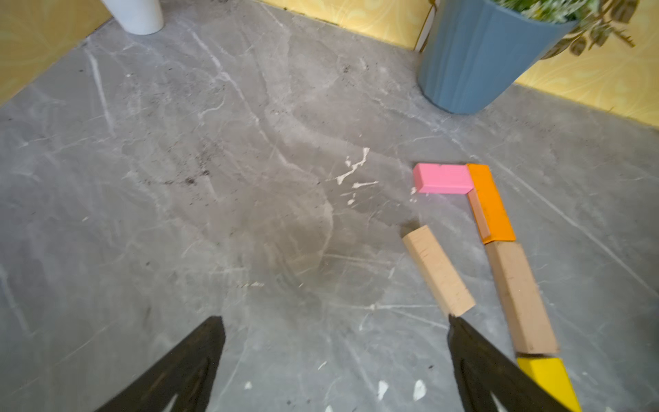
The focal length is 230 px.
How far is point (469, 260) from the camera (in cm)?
23.1
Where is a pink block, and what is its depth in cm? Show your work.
Position in the image: (447, 179)
Edges: (414, 177), (472, 180)
Size in the image = sqrt((472 - 414)**2 + (180 - 177)**2) = 58 px
Real size ~ 6.5 cm
Depth = focal length * real size / size in the image = 230 * 6.5 / 58 = 25.8 cm
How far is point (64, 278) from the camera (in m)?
0.176
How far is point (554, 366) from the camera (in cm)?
18.4
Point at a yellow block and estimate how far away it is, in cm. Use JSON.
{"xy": [545, 369], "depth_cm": 18.3}
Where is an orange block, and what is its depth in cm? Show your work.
Position in the image: (495, 229)
Edges: (473, 164), (499, 240)
Size in the image = sqrt((499 - 473)**2 + (240 - 164)**2) = 80 px
Real size ~ 8.5 cm
Depth = focal length * real size / size in the image = 230 * 8.5 / 80 = 24.4 cm
